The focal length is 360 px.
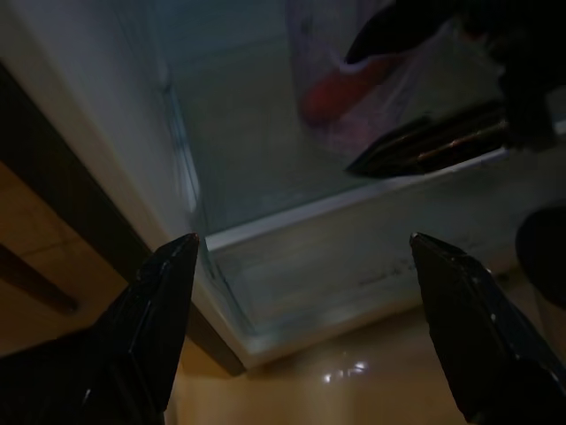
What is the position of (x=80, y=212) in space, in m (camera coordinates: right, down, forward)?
(-0.091, -0.001, 0.157)

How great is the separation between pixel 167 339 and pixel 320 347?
452 millimetres

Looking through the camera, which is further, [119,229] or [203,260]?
[203,260]

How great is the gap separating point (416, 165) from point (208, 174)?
0.207 metres

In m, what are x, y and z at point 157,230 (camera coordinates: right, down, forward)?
(-0.068, 0.009, 0.192)

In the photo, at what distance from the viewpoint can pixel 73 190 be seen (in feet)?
0.483

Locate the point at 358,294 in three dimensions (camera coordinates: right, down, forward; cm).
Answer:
(9.0, 9.6, 42.5)

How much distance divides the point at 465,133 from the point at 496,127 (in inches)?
0.49

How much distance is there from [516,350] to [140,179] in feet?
0.532

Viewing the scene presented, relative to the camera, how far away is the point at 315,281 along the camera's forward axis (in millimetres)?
356

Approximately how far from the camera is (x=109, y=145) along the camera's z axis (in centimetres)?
14.3

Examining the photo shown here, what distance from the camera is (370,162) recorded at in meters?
0.196

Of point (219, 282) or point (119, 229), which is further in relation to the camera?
point (219, 282)

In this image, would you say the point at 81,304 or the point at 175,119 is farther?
the point at 81,304

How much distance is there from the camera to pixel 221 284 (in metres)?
0.299

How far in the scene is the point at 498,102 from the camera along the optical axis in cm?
15.7

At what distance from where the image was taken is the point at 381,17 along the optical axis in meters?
0.189

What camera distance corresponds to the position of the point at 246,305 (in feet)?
1.166

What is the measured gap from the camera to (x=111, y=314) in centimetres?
7.2

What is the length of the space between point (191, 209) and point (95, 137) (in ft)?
0.505

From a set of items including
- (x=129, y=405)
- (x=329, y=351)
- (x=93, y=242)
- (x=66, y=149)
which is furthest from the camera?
(x=329, y=351)

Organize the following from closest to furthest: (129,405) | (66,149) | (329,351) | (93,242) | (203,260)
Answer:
(129,405) < (66,149) < (93,242) < (203,260) < (329,351)

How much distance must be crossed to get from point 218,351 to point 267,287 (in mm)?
105
